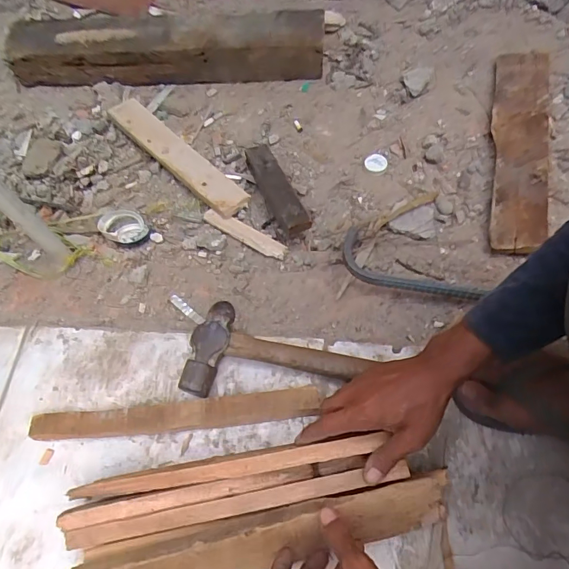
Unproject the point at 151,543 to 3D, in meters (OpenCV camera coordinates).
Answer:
(-0.127, 0.249, 0.414)

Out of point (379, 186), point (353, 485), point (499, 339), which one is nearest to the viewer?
point (499, 339)

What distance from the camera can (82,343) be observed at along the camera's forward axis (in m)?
0.578

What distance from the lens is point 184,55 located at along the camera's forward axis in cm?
85.1

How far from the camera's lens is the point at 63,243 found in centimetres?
65.8

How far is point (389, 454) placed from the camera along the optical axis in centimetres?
39.8

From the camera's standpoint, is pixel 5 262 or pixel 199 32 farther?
pixel 199 32

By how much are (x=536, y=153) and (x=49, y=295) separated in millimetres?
782

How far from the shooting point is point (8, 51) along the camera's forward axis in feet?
2.836

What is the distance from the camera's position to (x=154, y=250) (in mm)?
693

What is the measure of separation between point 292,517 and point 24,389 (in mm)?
378

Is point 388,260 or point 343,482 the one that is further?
point 388,260

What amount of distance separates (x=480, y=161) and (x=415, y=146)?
0.374 feet

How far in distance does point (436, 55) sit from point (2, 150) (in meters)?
0.859

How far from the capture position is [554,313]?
37.4 centimetres

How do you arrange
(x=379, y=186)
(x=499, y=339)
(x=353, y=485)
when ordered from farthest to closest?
(x=379, y=186)
(x=353, y=485)
(x=499, y=339)

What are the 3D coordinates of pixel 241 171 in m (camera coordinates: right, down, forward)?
(-0.075, -0.199, 0.767)

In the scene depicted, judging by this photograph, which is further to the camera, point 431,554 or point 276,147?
point 276,147

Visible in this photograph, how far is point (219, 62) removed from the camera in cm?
85.9

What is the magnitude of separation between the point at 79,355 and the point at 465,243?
578 millimetres

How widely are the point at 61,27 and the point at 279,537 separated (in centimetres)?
96.6

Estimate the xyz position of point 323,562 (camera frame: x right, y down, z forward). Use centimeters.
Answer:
(3.8, 26.7, 41.0)

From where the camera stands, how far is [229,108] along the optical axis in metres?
0.857
